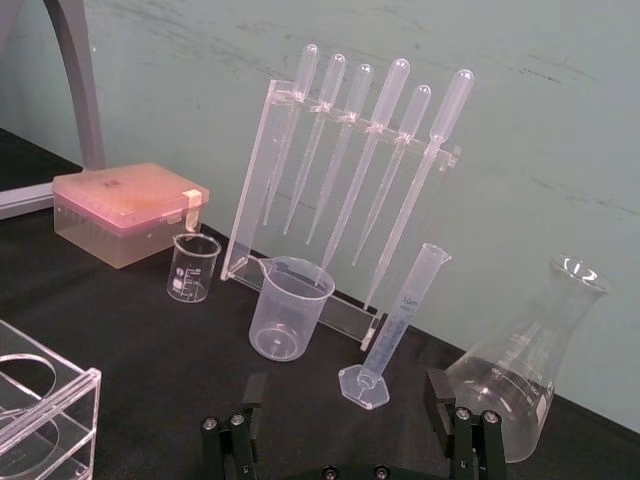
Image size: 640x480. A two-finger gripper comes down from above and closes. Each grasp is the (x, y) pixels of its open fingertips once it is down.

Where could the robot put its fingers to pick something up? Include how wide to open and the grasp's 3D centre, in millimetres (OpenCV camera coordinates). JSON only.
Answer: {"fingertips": [[171, 258], [213, 289]], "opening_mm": 54, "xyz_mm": [-116, 24, 345]}

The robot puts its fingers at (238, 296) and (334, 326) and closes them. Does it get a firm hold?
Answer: Yes

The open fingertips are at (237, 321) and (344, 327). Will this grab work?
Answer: No

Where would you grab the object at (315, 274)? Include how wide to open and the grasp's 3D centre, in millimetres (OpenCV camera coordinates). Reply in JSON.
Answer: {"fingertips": [[237, 288], [334, 322]], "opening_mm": 81, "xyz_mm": [-30, 47, 313]}

